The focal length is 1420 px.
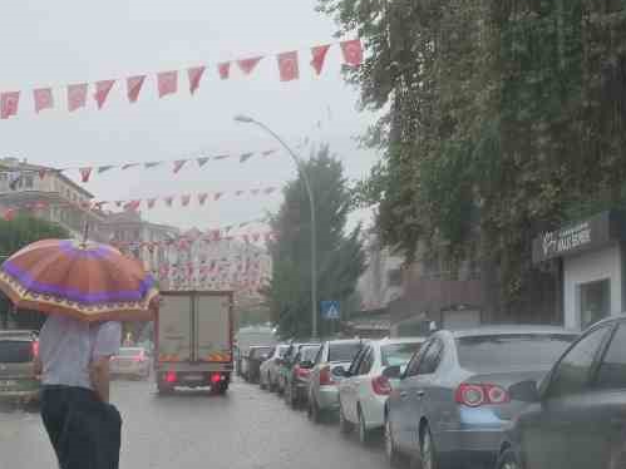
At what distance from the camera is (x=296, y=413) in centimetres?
2789

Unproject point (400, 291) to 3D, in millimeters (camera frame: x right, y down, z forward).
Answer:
(3982, 2687, 66828)

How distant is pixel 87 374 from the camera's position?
777cm

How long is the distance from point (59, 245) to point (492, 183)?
60.3ft

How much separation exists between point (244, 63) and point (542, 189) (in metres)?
7.46

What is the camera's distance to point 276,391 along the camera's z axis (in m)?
40.1

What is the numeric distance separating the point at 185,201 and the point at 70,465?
2907cm

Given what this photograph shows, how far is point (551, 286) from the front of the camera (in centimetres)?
3255

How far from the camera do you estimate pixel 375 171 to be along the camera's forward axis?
33.9 meters

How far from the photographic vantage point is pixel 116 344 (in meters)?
7.69

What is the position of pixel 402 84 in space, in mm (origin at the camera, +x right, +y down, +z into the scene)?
(1727, -2977, 29095)

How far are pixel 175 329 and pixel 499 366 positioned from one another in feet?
84.4

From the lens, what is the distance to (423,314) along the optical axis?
178 ft

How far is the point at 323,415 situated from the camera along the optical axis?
25.1 m

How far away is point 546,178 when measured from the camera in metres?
25.2

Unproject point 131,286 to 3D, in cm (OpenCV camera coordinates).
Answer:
(-102, 29, 789)
